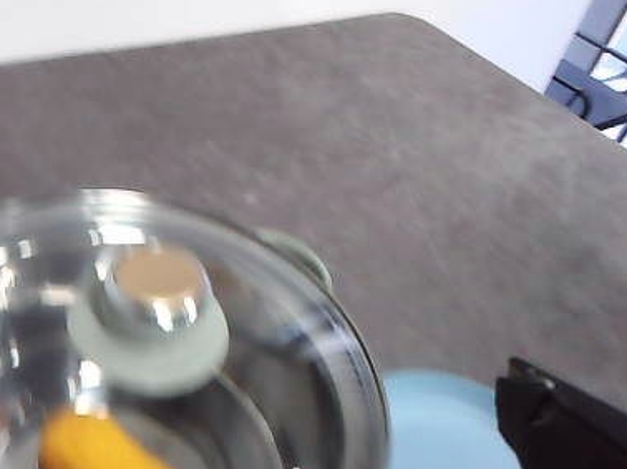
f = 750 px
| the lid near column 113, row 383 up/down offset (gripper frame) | Down: 10.4 cm. |
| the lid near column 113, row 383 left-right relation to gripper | Left. |
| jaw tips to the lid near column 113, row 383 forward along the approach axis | 17.0 cm. |
